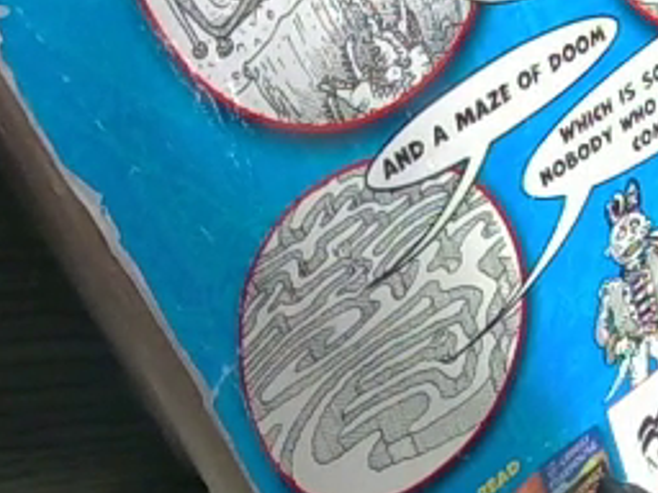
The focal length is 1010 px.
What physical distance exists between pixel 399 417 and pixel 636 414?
0.05 m

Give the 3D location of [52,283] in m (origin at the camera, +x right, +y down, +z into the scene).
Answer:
(-0.036, 0.005, 0.136)

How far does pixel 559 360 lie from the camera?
14.7 cm

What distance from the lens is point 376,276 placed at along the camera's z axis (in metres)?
0.13

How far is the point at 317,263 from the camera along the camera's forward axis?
0.402ft

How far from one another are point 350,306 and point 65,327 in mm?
39

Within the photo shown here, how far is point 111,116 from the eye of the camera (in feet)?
0.35

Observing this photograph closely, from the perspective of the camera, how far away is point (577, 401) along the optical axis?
5.91 inches

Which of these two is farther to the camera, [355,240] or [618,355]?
[618,355]

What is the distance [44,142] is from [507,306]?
6.6 centimetres

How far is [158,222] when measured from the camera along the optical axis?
11.1cm

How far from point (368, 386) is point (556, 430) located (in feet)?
0.12

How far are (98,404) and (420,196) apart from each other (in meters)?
0.05

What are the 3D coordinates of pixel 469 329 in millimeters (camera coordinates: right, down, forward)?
(19, 11, 137)

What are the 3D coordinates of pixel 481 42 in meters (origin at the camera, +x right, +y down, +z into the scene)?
(0.019, -0.025, 0.128)

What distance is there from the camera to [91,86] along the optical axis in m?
0.10

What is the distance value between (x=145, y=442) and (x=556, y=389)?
0.200 feet

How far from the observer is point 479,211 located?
133 millimetres

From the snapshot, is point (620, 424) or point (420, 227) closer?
point (420, 227)

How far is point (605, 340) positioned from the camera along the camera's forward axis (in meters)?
0.15
